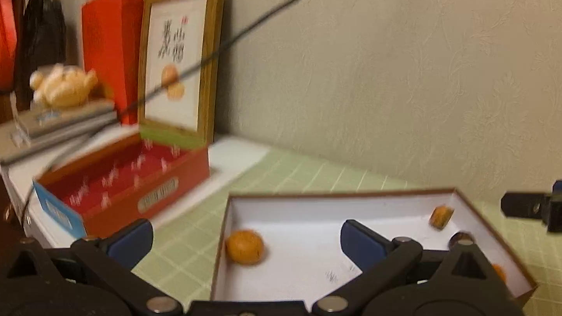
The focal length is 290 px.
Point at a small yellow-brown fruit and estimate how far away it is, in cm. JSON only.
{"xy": [440, 216], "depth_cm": 31.9}
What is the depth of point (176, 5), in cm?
57.5
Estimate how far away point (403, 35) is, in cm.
39.6
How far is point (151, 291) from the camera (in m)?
0.065
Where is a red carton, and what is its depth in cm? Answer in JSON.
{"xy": [110, 53], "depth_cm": 67.1}
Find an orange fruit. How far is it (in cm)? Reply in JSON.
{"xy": [245, 247], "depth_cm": 28.8}
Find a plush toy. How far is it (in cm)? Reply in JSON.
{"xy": [61, 88], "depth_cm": 62.8}
